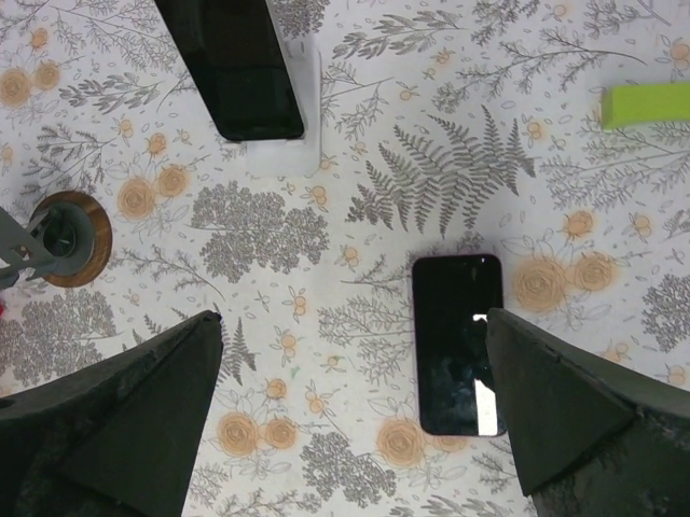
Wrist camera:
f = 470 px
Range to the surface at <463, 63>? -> Roughly 0.379 m
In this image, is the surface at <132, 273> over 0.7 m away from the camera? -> No
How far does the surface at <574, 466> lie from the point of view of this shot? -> Roughly 0.088 m
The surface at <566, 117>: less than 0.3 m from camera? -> No
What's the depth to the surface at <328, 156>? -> Roughly 0.403 m
